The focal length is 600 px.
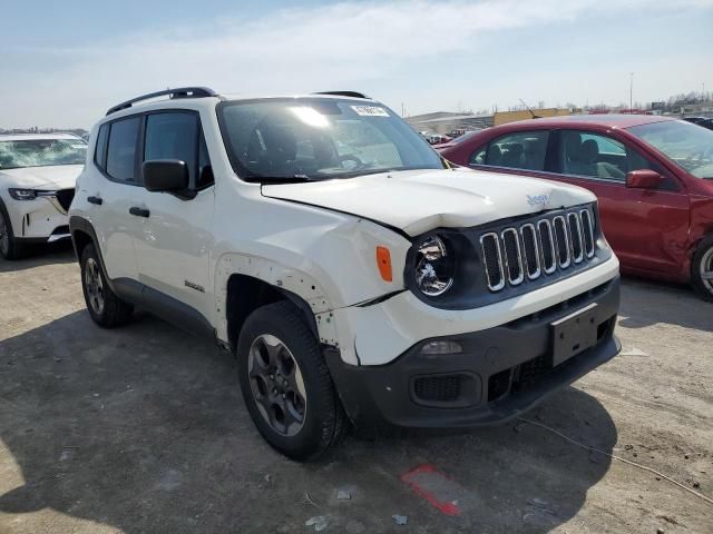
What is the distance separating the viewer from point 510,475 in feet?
9.55

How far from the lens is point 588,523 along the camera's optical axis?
2.54m

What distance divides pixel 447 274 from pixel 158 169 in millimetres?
1746

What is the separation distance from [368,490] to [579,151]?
4.65 meters

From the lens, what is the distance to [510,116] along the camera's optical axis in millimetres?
31578

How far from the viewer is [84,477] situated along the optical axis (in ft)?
10.1

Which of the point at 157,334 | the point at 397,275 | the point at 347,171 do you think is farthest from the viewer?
the point at 157,334

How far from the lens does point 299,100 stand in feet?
12.8

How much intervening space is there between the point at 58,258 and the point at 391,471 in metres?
7.32

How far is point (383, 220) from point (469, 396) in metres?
0.83

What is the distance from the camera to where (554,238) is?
297 cm

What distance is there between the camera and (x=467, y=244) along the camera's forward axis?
2.56m

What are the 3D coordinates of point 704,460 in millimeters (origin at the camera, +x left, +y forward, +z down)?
(-1710, 2957, 950)

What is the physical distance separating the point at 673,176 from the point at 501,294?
12.4 ft

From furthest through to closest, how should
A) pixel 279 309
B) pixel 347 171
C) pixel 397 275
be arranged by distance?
pixel 347 171
pixel 279 309
pixel 397 275

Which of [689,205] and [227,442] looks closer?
[227,442]

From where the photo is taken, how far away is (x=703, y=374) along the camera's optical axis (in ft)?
12.8

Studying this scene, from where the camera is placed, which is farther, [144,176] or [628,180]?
[628,180]

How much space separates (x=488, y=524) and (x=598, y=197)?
4218mm

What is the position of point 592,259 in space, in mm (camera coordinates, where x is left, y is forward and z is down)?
(-1272, 3250, -39)

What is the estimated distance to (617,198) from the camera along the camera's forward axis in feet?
19.1

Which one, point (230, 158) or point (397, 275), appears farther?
point (230, 158)

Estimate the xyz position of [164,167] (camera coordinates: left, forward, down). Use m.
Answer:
(1.06, 3.33, -0.55)
